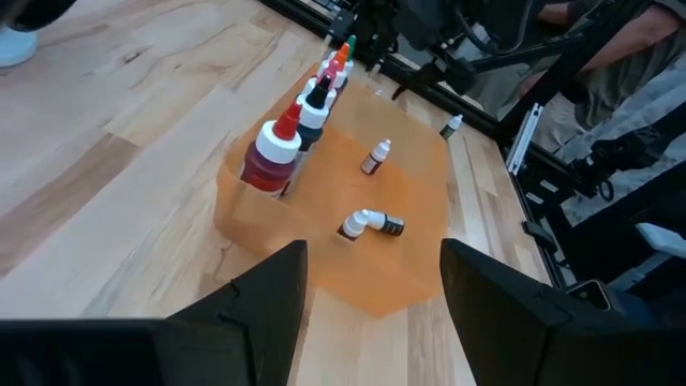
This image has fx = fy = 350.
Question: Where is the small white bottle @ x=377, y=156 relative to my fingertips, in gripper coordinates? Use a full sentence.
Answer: The hand-frame displacement from the fingertips to the small white bottle @ x=377, y=156 is 27 mm to the right, 39 mm down and 302 mm forward.

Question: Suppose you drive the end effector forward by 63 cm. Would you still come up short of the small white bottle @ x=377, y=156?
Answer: nope

